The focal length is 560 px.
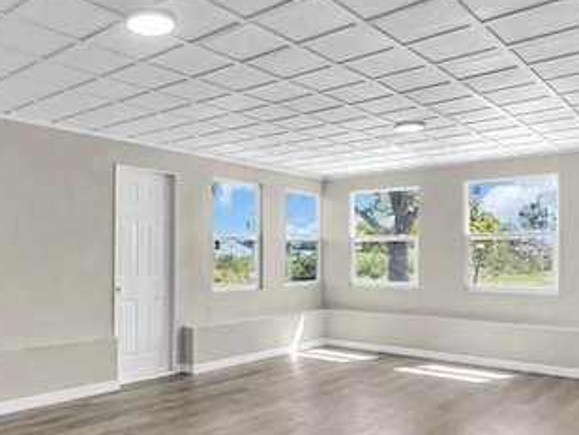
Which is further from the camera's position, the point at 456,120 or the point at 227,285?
the point at 227,285

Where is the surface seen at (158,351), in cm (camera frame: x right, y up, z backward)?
(-149, -152, -607)

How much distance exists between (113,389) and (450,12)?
426 cm

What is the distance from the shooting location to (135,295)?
5.80 m

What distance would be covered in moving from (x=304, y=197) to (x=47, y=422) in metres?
5.27

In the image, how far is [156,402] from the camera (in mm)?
4913

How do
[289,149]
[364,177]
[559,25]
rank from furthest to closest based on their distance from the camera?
[364,177], [289,149], [559,25]

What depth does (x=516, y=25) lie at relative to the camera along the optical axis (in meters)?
3.29

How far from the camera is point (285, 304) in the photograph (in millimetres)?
8015

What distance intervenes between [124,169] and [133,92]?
1809 mm

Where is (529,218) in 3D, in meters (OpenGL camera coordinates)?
(2.74, -0.04, -7.41)

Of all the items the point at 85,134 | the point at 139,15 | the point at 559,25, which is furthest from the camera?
the point at 85,134

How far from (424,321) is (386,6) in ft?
18.2

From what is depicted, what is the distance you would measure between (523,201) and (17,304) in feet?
19.6

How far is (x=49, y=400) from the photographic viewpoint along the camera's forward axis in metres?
4.62

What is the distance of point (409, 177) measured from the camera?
819 centimetres

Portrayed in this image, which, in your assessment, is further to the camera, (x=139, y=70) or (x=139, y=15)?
(x=139, y=70)

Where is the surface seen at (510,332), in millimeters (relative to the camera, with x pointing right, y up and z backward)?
(2512, -1387, -7217)

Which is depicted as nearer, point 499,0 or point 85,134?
point 499,0

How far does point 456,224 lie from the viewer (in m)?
7.80

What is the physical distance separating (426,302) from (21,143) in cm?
566

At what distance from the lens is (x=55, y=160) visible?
16.1 feet

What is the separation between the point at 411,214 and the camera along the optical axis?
8240 millimetres
